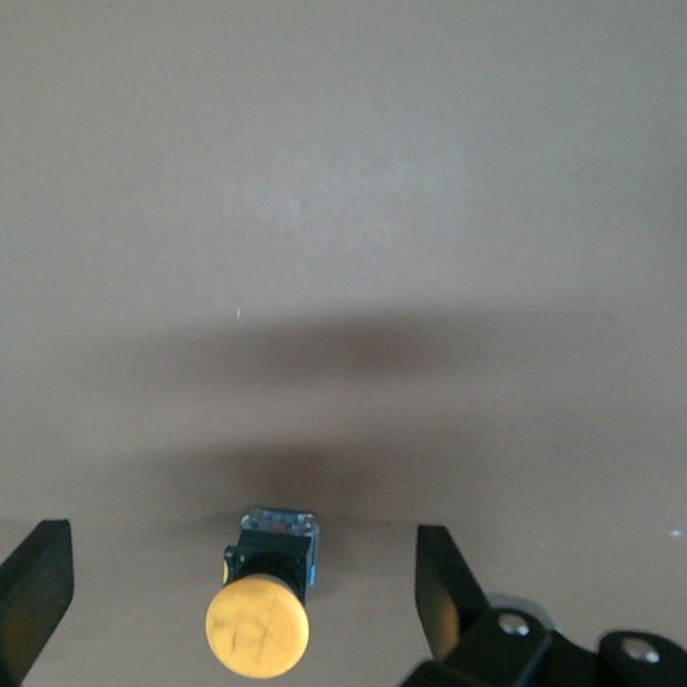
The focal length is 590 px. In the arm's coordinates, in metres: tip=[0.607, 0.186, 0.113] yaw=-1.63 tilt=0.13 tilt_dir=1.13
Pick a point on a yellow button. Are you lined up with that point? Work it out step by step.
Yellow button: pixel (256, 615)
Where the gripper would land: (295, 431)
Offset right in the image ≈ -0.008 m
Offset up in the image ≈ -0.052 m
Image right, in the arm's axes = (cos(yaw), sin(yaw)) = (cos(-1.63), sin(-1.63)) = (-0.059, -0.998)
Image up, in the arm's axes = (-sin(yaw), cos(yaw)) = (0.998, -0.059)
Move = offset right × image right + offset up × image up = -0.008 × (-0.059, -0.998) + (-0.052) × (0.998, -0.059) = (-0.051, 0.011) m
Goal = tip + move = (0.607, 0.186) + (-0.051, 0.011) = (0.556, 0.197) m
Length of the move = √((-0.051)² + 0.011²) = 0.052 m
Lined up (within 0.02 m)? 0.052 ≥ 0.02, so no
